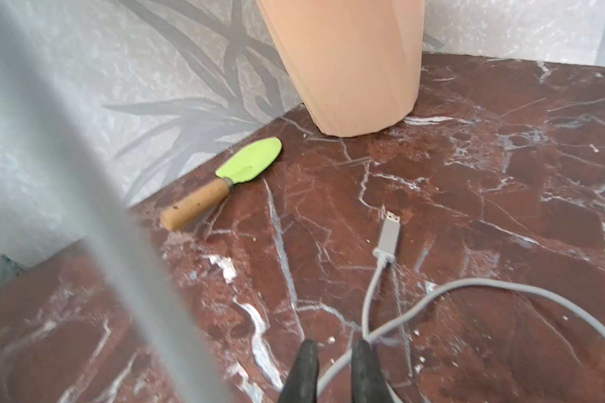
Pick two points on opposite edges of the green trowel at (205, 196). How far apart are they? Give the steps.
True span ≈ 18.8 cm
Edges: (165, 228), (278, 139)
Span in the image = √((278 − 165)² + (228 − 139)²) = 144 px
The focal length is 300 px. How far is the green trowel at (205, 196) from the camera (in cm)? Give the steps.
Distance from the camera = focal length × true span ÷ span in the image = 300 × 18.8 ÷ 144 = 39.2 cm
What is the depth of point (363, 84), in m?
0.337
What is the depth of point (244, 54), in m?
0.519
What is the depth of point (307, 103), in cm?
38.7
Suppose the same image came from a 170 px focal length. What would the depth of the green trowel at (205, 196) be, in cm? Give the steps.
Distance from the camera = focal length × true span ÷ span in the image = 170 × 18.8 ÷ 144 = 22.2 cm
